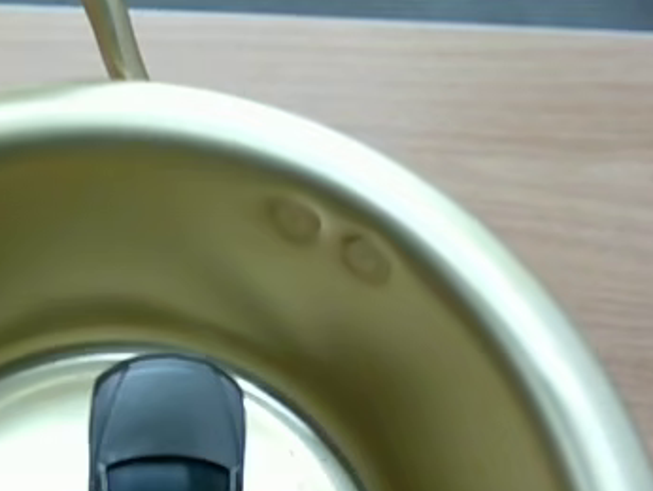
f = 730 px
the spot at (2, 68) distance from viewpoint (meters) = 0.22
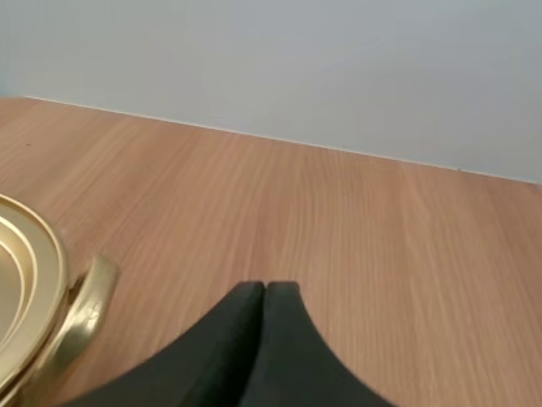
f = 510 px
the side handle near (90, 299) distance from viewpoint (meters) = 0.19
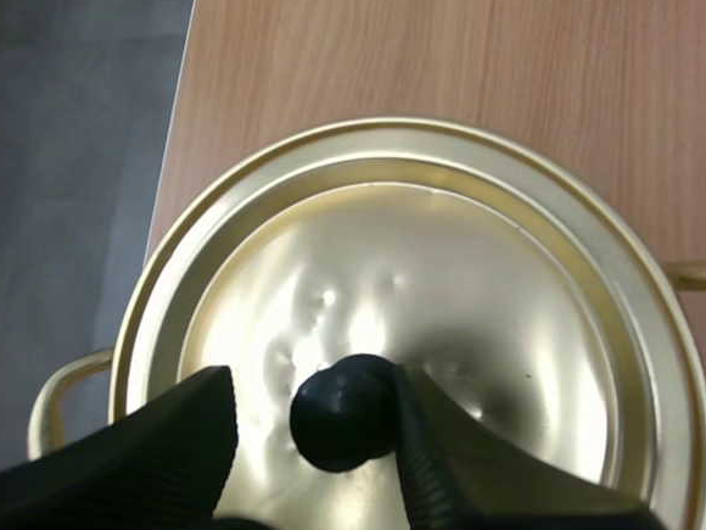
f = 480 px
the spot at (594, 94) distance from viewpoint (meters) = 0.19
